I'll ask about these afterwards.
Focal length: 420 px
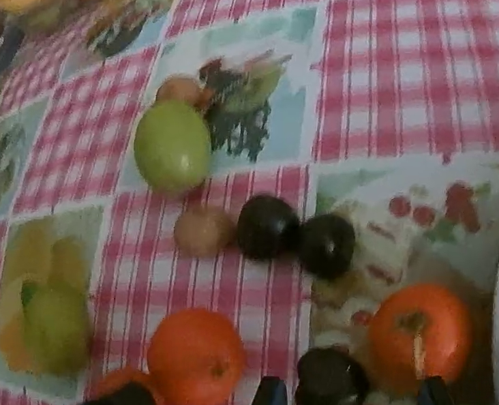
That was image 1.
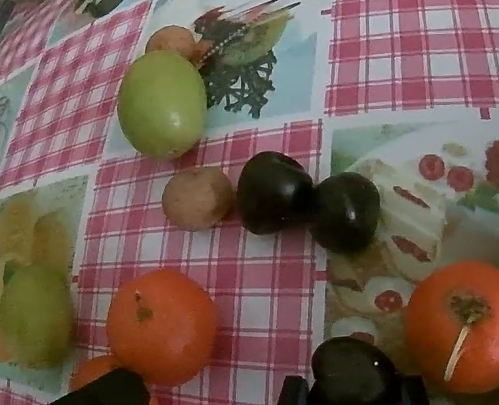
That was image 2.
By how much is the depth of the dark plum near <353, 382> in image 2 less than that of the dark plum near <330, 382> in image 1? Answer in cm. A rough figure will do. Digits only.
3
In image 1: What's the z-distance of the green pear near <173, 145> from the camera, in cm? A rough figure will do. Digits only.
19
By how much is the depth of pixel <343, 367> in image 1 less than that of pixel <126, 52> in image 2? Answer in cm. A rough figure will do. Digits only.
11
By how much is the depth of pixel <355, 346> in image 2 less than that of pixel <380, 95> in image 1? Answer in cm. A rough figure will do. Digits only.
8
